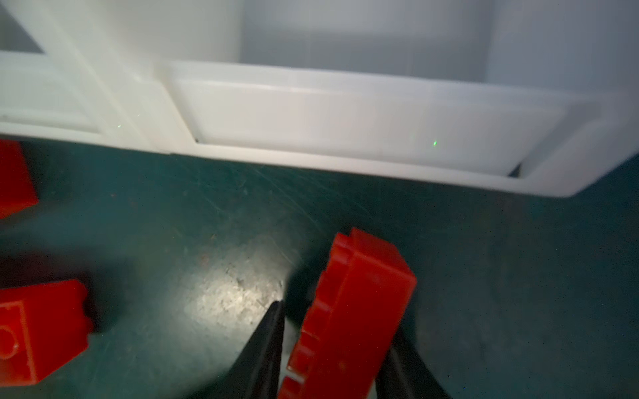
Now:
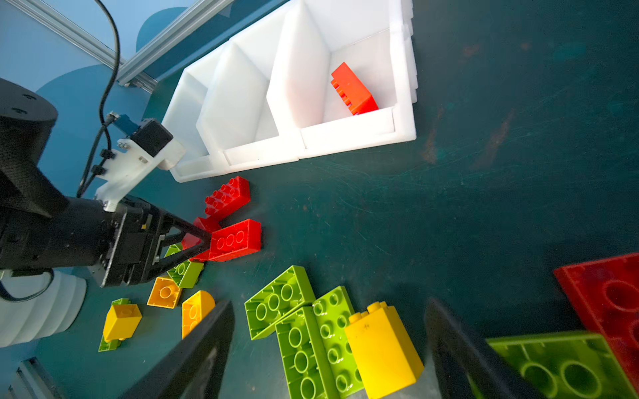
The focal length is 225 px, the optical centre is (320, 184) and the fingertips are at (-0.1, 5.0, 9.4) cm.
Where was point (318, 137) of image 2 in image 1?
[236, 110]
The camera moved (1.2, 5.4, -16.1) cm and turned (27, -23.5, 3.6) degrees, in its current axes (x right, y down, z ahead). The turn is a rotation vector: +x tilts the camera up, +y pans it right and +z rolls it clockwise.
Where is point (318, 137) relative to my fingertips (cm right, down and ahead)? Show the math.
Same point in image 1: (236, 110)
Lens distortion: small
Without the rotation = (236, 110) rotated by (-27, 23.5, -3.6) degrees = (334, 223)
Disparity in y = 223 − 137 = 86 px
Pixels from centre = 223 − 184 = 39 px
Depth = (focal length × move down − pixels from centre × move ahead) / disparity = (225 × 5.4 − 39 × (-16.1)) / 86 = (1215 − (-627.9)) / 86 = 1842.9 / 86 = 21.4 cm
Right of the camera ≈ -0.2 cm
Down from the camera ≈ -4.2 cm
Offset = (right, down, depth) − fingertips = (-0.2, -4.2, 21.4) − (-0.1, 5.0, 9.4) = (-0.1, -9.2, 12.0) cm
Between the fingers? no
